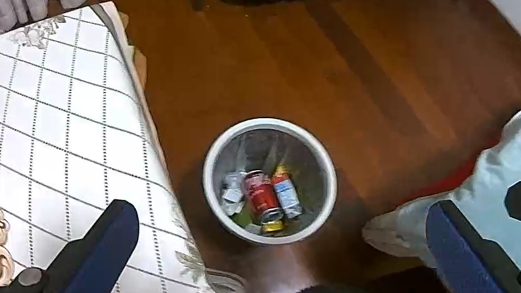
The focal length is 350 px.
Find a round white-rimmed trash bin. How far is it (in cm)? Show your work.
Pixel: (310, 167)
Endpoints: (202, 181), (336, 181)
Apparent span = 336 − 202 = 134 px
True span ≈ 25.0 cm
Distance from the camera = focal length × true span ÷ apparent span = 350 × 25.0 ÷ 134 = 65.3 cm
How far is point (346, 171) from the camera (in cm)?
97.7
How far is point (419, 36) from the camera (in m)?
1.385
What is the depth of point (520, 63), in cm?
149.8
